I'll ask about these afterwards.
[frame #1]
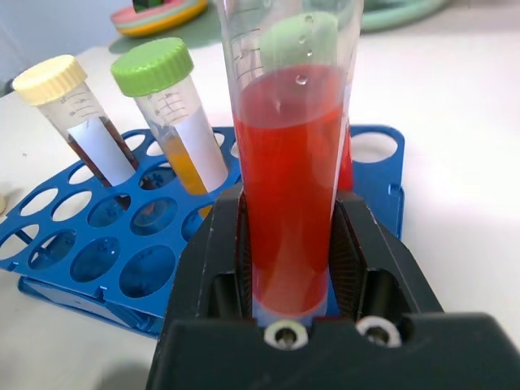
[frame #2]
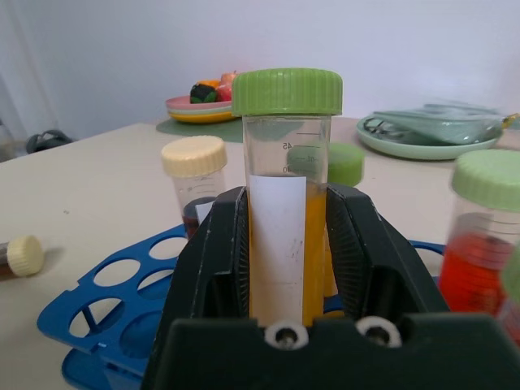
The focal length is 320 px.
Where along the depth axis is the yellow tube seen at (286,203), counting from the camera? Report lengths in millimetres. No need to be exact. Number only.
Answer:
90
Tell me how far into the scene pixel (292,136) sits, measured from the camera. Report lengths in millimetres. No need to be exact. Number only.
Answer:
86
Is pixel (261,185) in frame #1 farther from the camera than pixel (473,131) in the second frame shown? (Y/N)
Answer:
N
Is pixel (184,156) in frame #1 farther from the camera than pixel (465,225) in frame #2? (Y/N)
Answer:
Y
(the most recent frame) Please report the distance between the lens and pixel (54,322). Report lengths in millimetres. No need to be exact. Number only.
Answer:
155
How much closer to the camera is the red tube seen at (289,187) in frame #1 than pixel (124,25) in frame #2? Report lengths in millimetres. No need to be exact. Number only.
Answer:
776
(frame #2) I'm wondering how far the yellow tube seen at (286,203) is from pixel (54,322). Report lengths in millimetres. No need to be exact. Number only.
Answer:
139
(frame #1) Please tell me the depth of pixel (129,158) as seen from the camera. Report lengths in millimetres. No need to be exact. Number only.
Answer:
206
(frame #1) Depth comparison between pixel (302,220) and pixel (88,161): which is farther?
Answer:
pixel (88,161)
